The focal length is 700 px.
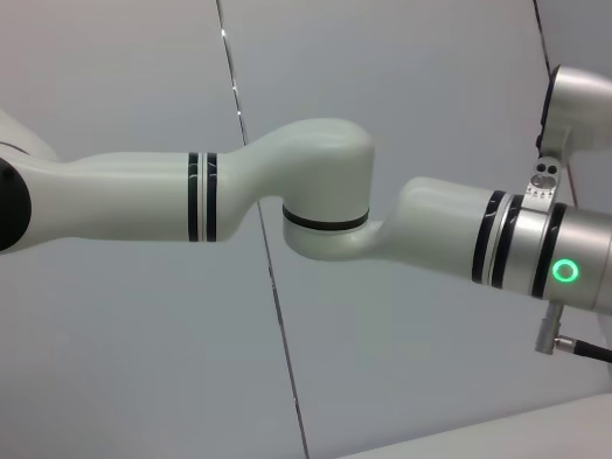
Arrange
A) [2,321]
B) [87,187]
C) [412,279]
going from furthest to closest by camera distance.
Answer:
[412,279] → [2,321] → [87,187]

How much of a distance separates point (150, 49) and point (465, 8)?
40.2 cm

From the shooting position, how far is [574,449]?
0.724 metres

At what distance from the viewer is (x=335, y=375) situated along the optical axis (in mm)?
869

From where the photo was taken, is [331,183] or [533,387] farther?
[533,387]

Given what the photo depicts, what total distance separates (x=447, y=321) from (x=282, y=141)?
507 mm

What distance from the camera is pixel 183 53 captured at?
85.6 centimetres

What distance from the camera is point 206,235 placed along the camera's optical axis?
1.507ft

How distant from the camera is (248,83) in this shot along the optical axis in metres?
0.868

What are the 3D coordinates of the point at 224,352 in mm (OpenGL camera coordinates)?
(-97, -147, -843)

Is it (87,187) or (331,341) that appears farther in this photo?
(331,341)

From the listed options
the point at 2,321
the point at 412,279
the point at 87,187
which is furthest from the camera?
the point at 412,279

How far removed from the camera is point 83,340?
2.660ft

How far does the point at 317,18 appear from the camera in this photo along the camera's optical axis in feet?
2.918

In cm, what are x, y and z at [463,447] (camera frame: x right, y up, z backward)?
(17.6, -24.5, -79.5)

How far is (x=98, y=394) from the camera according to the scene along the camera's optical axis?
80.8 centimetres

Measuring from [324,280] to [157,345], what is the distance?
21.6 centimetres

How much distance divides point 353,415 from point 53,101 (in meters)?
0.517

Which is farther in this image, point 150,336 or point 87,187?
point 150,336

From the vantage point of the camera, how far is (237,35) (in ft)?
2.855

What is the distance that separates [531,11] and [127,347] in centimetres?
66.3

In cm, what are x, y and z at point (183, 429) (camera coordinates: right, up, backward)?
(-14.3, -23.5, -82.4)

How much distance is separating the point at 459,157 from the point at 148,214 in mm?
558
